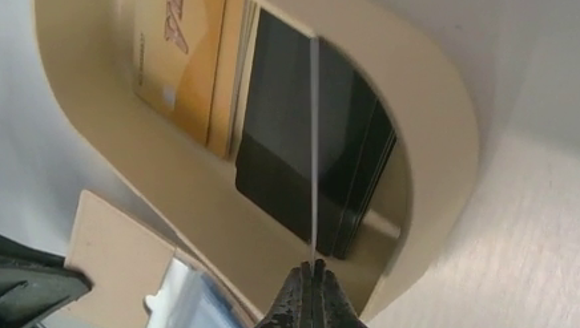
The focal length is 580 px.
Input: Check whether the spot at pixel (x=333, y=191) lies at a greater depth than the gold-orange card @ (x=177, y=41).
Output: no
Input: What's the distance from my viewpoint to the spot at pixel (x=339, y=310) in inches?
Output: 4.2 inches, roughly.
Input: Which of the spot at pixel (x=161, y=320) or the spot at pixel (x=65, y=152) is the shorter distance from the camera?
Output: The spot at pixel (x=161, y=320), I think.
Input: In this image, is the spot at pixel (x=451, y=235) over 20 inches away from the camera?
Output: no
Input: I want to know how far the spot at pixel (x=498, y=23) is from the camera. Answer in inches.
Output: Its depth is about 6.0 inches.
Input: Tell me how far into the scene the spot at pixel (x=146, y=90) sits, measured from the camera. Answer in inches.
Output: Somewhere near 10.5 inches.
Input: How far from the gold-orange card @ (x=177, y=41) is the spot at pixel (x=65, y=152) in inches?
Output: About 6.6 inches.
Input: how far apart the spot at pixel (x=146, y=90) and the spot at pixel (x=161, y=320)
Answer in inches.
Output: Looks like 5.1 inches.
